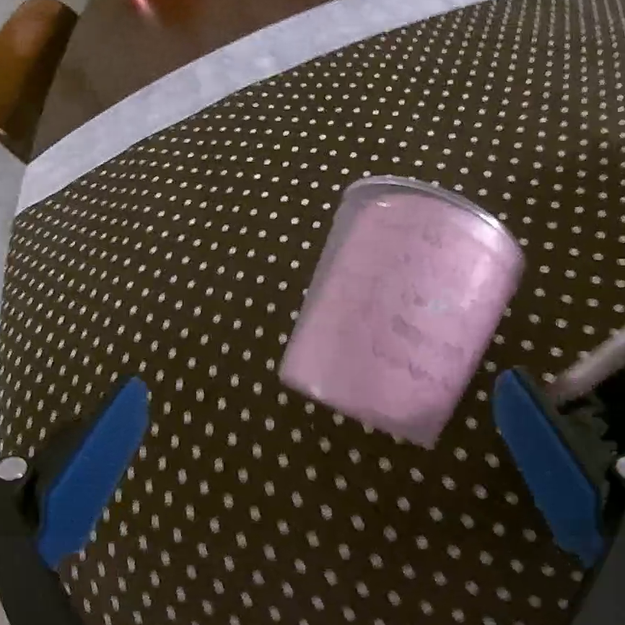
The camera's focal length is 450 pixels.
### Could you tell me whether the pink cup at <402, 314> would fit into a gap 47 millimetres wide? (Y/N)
N.

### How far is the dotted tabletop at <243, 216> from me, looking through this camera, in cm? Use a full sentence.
The distance from the camera to the dotted tabletop at <243, 216> is 23.0 centimetres.

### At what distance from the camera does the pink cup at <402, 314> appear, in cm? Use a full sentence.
The pink cup at <402, 314> has a depth from the camera of 12.0 centimetres.

